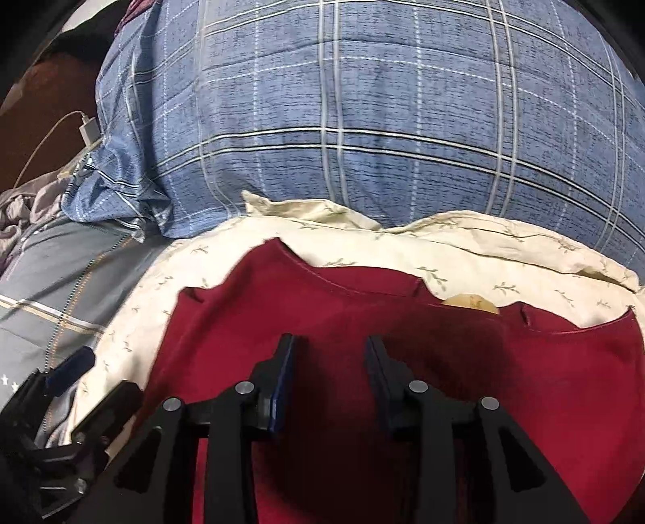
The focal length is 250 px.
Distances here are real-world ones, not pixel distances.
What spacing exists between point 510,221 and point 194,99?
0.349 metres

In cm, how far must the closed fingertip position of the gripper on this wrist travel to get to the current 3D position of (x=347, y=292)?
4.4

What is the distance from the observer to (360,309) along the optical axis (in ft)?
0.472

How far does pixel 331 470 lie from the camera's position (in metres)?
0.081

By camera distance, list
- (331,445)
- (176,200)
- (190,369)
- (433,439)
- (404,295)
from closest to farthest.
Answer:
(433,439), (331,445), (190,369), (404,295), (176,200)

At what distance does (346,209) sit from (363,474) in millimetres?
208

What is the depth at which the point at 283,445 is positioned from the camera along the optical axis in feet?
0.301

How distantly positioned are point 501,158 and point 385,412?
207 millimetres

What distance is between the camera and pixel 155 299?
0.682 ft

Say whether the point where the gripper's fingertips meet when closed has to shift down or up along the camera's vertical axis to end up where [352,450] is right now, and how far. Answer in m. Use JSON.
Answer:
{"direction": "down", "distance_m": 0.036}

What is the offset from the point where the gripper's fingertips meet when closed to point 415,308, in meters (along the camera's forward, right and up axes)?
(0.007, 0.049, 0.018)

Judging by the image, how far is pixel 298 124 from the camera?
0.629 feet

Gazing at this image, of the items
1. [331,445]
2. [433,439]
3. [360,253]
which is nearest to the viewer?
[433,439]

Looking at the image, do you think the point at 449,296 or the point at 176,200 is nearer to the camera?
the point at 449,296

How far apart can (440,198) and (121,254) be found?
1.286ft

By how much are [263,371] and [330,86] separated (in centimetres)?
21.6

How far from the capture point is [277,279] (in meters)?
0.166

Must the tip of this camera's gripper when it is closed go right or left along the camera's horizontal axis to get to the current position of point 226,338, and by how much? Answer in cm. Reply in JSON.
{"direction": "left", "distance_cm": 6.3}

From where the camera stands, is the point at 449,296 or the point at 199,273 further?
the point at 199,273

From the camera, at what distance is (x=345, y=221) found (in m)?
0.228

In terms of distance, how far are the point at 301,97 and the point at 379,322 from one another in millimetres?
197

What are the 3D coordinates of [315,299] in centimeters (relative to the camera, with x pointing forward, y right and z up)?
(16.1, -0.7, -1.4)

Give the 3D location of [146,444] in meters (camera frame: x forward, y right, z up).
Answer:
(0.047, -0.053, -0.049)

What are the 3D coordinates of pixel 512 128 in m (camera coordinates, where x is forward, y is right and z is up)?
(0.136, 0.155, 0.123)

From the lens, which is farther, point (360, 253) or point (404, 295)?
point (360, 253)

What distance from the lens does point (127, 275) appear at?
264 millimetres

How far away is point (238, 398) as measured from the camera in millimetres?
70
